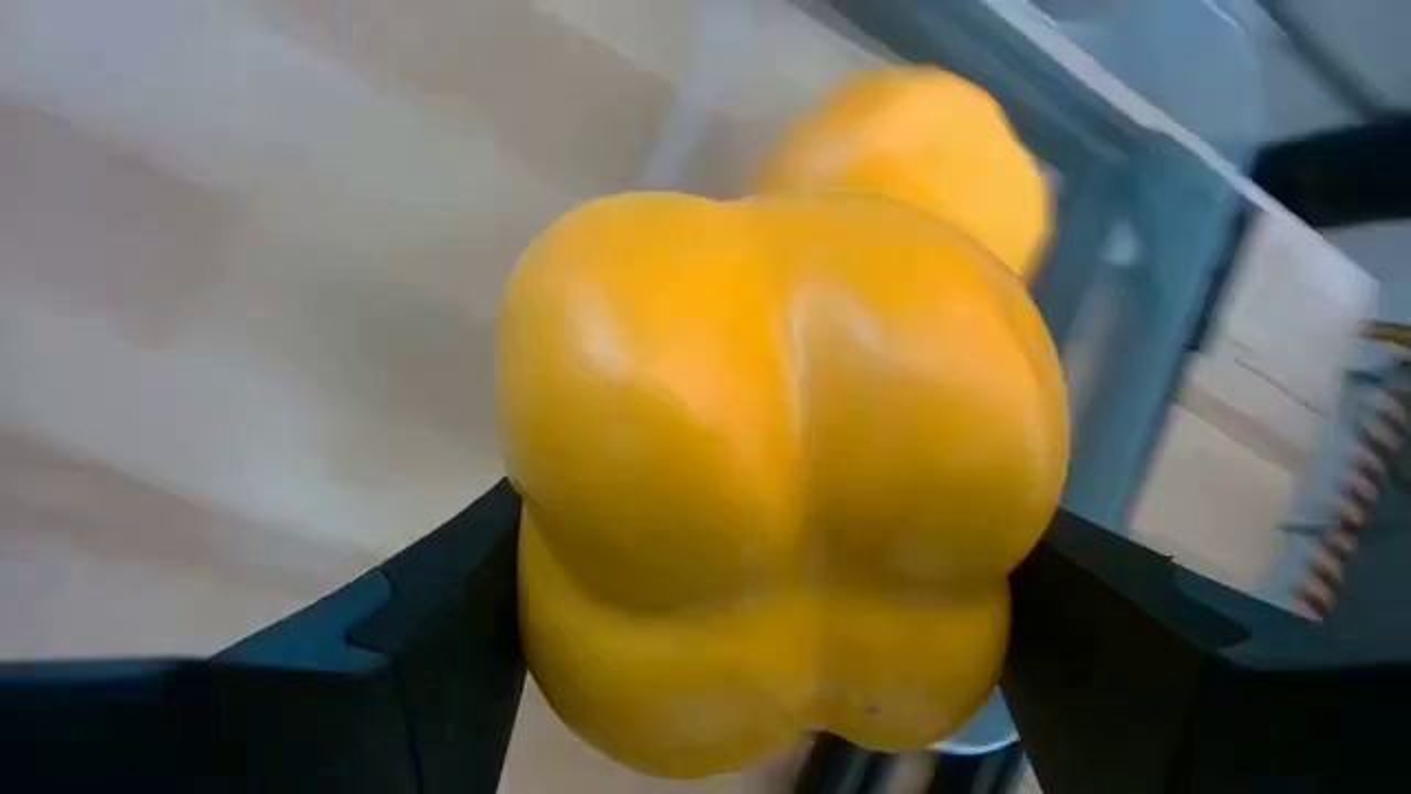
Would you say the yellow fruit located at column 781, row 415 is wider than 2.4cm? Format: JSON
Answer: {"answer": true}
